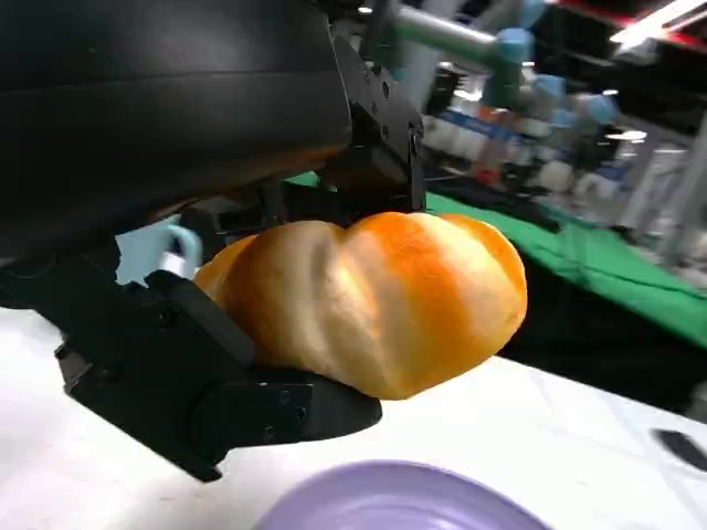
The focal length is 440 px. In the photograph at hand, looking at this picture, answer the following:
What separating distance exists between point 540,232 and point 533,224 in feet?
0.266

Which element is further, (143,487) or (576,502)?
(576,502)

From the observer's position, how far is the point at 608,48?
4.353m

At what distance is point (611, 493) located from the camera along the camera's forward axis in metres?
0.334

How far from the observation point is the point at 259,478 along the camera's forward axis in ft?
0.796

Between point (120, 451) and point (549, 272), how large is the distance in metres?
0.670

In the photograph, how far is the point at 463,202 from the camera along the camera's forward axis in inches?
38.49

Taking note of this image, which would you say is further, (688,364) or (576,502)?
(688,364)

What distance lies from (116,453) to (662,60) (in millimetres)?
5617

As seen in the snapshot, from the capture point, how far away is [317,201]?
704mm

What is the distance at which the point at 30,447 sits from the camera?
21.4cm

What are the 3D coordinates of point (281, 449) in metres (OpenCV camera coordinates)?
(-0.048, 0.114, 0.268)

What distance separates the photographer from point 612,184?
5.438 meters

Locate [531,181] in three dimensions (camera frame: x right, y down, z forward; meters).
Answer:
(0.456, -0.226, 1.149)

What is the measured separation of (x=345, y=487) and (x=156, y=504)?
0.093m

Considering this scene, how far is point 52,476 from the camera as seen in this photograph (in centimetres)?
20.5

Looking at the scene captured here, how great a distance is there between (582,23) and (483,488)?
530.4cm

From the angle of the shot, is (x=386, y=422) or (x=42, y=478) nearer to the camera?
(x=42, y=478)

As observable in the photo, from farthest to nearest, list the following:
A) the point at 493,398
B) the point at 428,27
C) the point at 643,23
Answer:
the point at 643,23 > the point at 428,27 > the point at 493,398

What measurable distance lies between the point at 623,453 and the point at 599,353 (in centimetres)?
37.9

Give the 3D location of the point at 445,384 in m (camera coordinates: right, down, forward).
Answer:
(0.081, 0.112, 0.411)

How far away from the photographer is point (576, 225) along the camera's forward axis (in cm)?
120.4

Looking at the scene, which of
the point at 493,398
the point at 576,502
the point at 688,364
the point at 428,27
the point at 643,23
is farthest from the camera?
the point at 643,23
